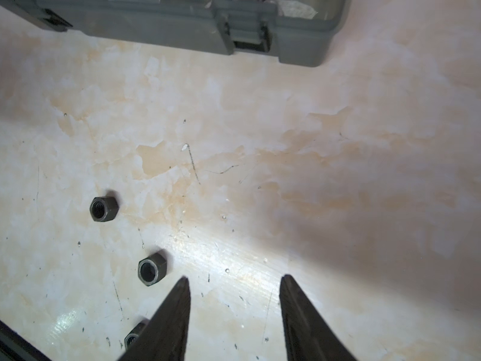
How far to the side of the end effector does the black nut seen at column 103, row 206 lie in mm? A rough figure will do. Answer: Left by 121 millimeters
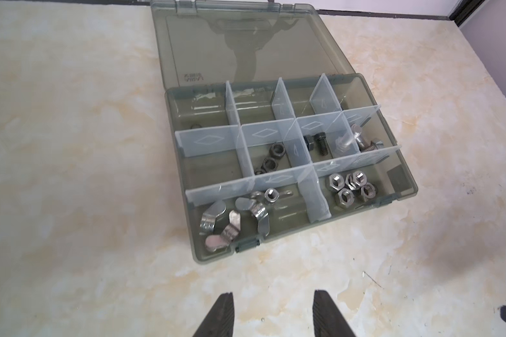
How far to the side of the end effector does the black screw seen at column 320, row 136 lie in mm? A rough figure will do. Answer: Right by 79 millimeters
